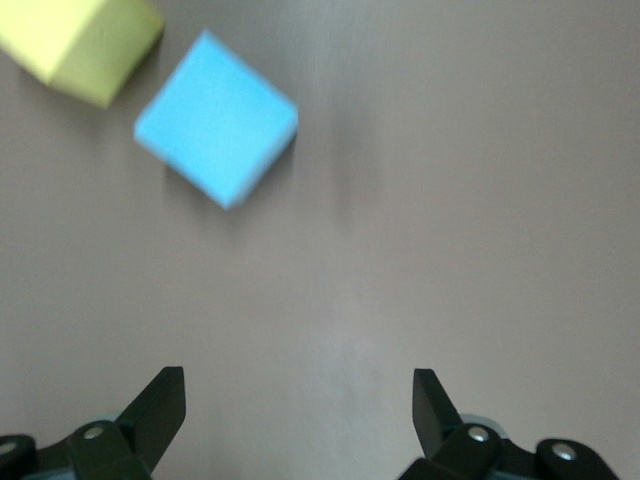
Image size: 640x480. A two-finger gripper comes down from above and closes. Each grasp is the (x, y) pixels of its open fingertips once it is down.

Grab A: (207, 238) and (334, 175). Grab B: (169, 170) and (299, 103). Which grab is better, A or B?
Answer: B

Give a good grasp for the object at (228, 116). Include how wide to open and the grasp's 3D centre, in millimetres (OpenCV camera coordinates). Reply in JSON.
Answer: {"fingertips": [[187, 191], [266, 66]], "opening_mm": 85, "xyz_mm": [-56, -66, 225]}

